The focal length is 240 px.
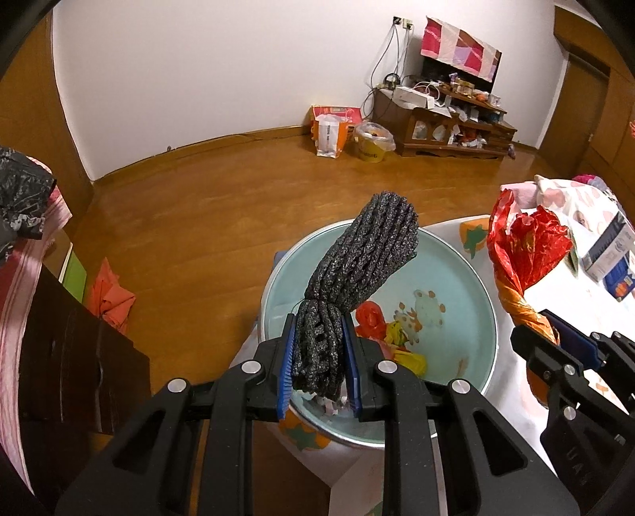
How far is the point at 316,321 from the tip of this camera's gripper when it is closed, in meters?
0.024

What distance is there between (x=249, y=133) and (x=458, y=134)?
1.667m

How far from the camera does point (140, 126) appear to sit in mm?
1209

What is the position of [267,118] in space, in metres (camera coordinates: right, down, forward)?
(-0.369, -1.045, 1.547)

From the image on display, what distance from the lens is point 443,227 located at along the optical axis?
39.1 centimetres

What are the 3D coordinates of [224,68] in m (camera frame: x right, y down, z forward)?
(-0.610, -1.255, 1.145)

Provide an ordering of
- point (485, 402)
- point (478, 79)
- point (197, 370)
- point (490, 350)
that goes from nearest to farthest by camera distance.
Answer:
point (485, 402), point (490, 350), point (197, 370), point (478, 79)

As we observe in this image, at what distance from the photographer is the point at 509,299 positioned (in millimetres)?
111

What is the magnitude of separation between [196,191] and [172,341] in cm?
87.6

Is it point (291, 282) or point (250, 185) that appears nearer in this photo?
point (291, 282)

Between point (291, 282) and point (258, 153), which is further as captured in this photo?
point (258, 153)

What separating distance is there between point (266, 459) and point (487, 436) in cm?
75.8

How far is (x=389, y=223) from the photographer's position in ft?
0.433

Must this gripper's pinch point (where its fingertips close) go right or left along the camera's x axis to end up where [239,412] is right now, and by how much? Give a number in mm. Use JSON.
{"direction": "left", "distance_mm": 22}

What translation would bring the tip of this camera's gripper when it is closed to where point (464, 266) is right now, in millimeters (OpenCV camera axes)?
(157, -29, 97)

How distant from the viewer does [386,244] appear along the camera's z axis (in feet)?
0.427

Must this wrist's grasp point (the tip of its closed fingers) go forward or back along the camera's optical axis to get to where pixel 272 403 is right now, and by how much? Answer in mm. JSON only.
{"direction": "back", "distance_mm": 65}

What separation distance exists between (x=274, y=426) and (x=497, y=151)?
272.8 centimetres

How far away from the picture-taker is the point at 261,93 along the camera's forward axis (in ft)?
4.516

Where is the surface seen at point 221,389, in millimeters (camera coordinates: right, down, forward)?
(-30, 40, 64)

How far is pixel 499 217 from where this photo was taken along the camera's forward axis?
0.129 meters

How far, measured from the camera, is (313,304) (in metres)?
0.114

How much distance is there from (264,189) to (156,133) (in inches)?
40.87

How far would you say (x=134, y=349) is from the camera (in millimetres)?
573

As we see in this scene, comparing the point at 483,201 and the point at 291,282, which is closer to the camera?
the point at 291,282

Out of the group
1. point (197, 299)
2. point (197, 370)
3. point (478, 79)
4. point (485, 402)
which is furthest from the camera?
point (478, 79)

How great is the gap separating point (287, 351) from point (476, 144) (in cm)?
237.1
